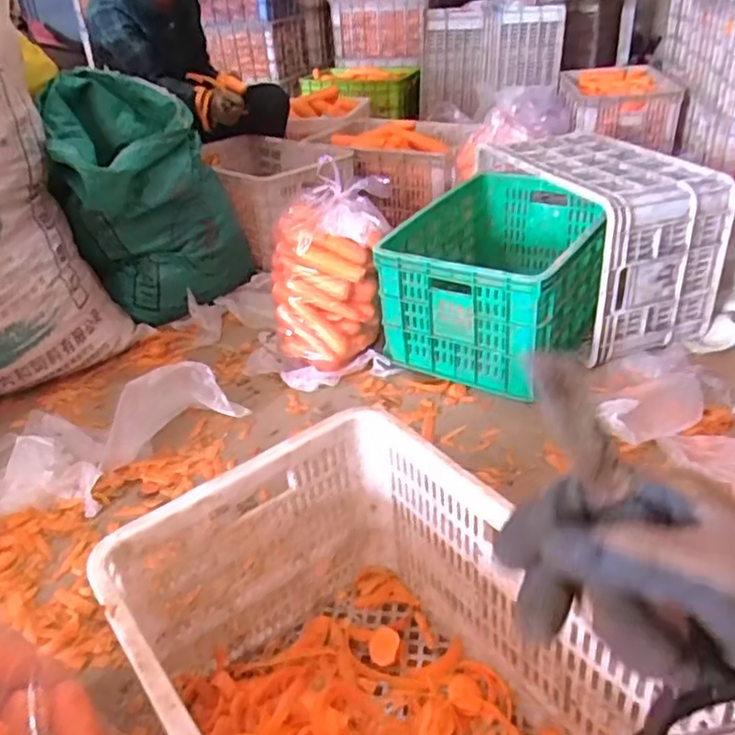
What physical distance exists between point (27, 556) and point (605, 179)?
1.192 meters

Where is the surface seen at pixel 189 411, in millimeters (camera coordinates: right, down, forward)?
(-339, 81, 1228)

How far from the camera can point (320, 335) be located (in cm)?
129.4

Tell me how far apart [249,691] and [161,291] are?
3.165ft

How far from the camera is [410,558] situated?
84.0cm

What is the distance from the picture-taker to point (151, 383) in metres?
1.122

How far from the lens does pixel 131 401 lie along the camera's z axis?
1.122m

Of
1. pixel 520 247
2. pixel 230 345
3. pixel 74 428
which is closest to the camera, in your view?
pixel 74 428

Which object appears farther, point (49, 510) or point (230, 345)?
point (230, 345)

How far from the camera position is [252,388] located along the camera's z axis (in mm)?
1310

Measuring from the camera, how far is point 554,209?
59.32 inches

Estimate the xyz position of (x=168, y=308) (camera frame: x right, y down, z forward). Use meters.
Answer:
(-0.468, -0.139, 1.507)

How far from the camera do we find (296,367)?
1.327m

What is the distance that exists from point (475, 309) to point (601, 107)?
4.787ft

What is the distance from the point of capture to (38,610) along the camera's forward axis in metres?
0.891

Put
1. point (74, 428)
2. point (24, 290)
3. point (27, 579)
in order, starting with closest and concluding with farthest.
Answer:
point (27, 579)
point (74, 428)
point (24, 290)

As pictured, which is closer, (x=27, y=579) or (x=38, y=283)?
(x=27, y=579)

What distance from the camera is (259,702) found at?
73.2cm

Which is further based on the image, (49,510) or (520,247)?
(520,247)

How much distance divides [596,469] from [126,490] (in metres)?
0.933

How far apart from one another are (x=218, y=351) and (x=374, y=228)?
43.9cm

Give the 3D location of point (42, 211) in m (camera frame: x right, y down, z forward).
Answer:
(-0.661, -0.318, 1.289)

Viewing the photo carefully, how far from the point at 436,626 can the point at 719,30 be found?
1948 mm
